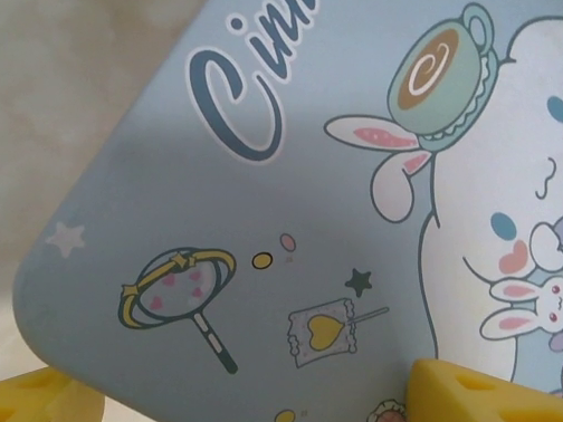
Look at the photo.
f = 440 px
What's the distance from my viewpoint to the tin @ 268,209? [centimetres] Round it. About 8 centimetres from the camera.
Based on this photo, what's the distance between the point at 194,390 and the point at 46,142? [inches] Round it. Around 4 inches, point to point.
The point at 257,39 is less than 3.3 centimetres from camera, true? no
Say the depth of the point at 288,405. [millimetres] 84 millimetres or so.
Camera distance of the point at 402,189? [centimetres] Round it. About 9 centimetres.
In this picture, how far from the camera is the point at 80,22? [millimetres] It's roughly 144 millimetres from the lens.
